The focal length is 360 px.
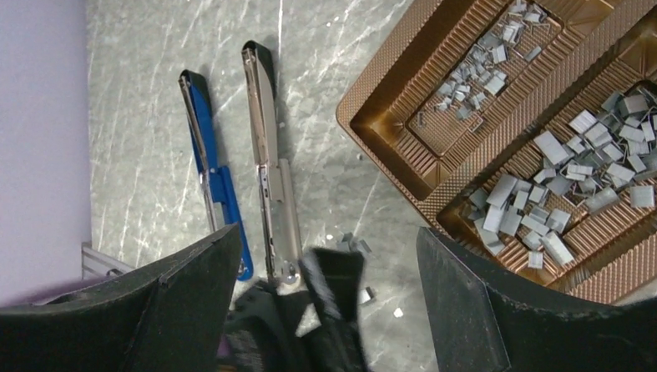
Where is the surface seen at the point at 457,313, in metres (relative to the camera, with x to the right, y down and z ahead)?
(0.034, 0.034, 0.095)

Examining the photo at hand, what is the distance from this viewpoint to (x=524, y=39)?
275 millimetres

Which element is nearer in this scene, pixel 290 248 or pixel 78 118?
pixel 290 248

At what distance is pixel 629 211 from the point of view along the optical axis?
0.780 ft

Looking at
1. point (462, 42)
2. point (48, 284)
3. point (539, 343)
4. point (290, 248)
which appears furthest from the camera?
point (48, 284)

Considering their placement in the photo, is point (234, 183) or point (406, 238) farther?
point (234, 183)

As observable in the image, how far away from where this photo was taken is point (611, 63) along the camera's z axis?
23.9 centimetres

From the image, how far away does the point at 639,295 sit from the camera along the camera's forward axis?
24.3cm

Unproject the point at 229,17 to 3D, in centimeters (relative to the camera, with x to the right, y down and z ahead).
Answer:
(-12.8, -21.8, 47.2)

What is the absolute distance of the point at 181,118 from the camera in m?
0.55

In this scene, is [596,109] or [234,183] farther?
[234,183]

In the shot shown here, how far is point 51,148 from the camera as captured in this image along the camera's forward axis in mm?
705

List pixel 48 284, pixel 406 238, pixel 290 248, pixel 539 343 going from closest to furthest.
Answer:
1. pixel 539 343
2. pixel 406 238
3. pixel 290 248
4. pixel 48 284

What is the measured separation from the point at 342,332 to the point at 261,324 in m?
0.06

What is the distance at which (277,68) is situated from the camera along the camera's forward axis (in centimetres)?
42.9

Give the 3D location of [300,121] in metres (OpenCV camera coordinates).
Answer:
(-0.032, -0.073, 0.413)

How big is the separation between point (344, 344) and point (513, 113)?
191 mm

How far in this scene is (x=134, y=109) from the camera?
0.62m

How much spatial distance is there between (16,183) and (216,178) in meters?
0.46

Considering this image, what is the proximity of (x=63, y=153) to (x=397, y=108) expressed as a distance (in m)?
0.70

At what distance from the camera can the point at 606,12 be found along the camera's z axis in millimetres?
238

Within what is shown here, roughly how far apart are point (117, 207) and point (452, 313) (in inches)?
28.24

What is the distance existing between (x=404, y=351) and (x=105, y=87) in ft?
2.22
